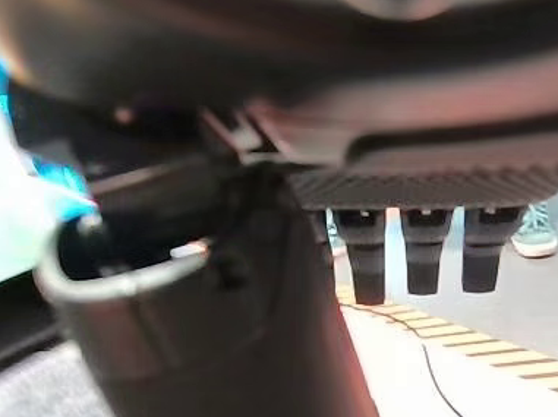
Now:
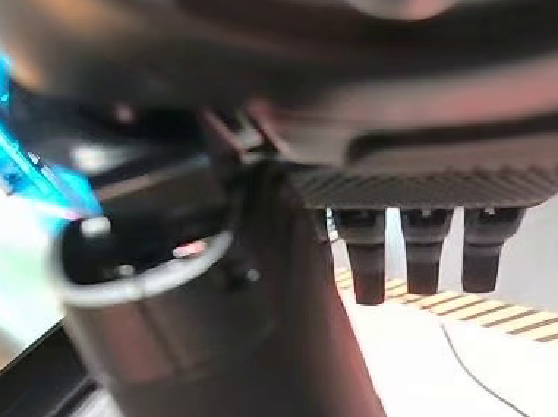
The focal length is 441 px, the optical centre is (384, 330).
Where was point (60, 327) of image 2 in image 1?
[19, 275]
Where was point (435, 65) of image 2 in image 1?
on the gripper
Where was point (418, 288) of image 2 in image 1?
on the gripper
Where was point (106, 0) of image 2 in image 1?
on the gripper
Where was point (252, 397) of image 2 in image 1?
on the gripper
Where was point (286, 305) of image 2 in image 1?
on the gripper
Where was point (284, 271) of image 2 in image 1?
on the gripper
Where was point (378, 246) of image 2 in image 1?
on the gripper
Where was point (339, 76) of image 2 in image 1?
on the gripper
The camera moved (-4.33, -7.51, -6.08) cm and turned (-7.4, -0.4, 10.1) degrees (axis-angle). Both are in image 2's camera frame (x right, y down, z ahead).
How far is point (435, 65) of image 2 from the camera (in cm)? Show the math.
In image 1: it moves with the camera, so can't triangulate
Depth ≈ 4.4 cm
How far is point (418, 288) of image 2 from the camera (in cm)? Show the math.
In image 1: it moves with the camera, so can't triangulate
Depth ≈ 17.2 cm
